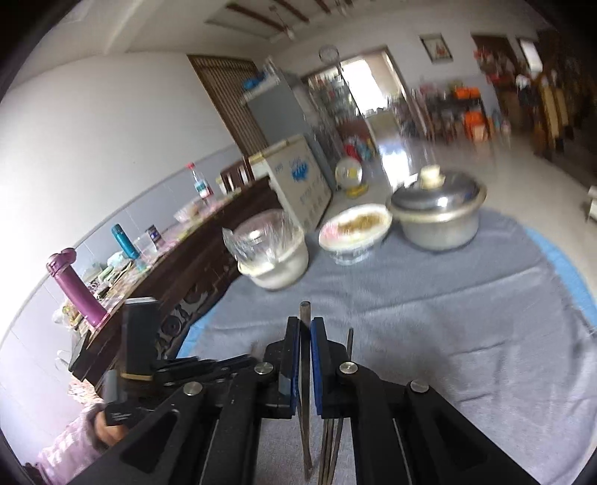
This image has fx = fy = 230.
What's the distance from my viewpoint to point (477, 266)?
around 32 centimetres
how far away is point (265, 194) from the camera in this shot
around 93 centimetres
Point (327, 186) — depth?
around 267 centimetres
Is point (153, 212) or point (448, 139) the nearer one?
point (153, 212)
Estimate the distance from the camera to point (136, 383).
around 12 centimetres
Could you estimate how far point (134, 179) is from the camera?
around 126 centimetres
